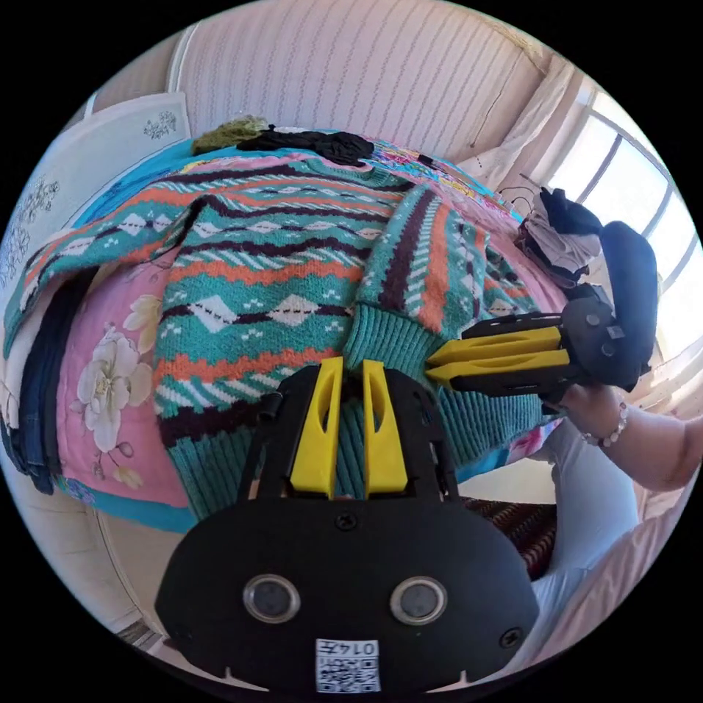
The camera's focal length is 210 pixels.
- Tell me how far into the scene the surface at (370, 222) sits, measured from the camera.
1. 12.5 centimeters
2. 19.3 centimeters
3. 8.0 centimeters
4. 30.0 centimeters
- 4. 30.0 centimeters
- Tell me how far into the scene the surface at (418, 333) sits, measured from the camera.
1. 9.3 centimeters
2. 19.4 centimeters
3. 4.5 centimeters
4. 40.3 centimeters
- 2. 19.4 centimeters
- Tell me how far into the scene the surface at (470, 229) sits, measured from the camera.
1. 33.5 centimeters
2. 64.1 centimeters
- 1. 33.5 centimeters
